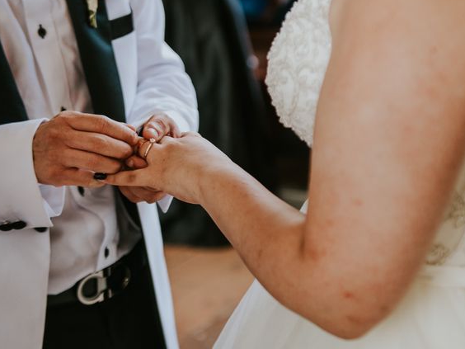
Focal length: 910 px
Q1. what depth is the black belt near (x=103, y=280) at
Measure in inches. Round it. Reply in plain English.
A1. 50 inches or so.

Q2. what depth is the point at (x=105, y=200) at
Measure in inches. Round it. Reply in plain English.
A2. 51 inches or so.

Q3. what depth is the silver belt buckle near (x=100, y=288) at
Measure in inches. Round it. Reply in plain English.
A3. 50 inches or so.

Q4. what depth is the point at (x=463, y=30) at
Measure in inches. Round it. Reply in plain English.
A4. 34 inches or so.

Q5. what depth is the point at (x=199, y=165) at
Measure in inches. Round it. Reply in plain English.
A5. 40 inches or so.

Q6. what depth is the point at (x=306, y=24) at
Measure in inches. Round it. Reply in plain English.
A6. 40 inches or so.

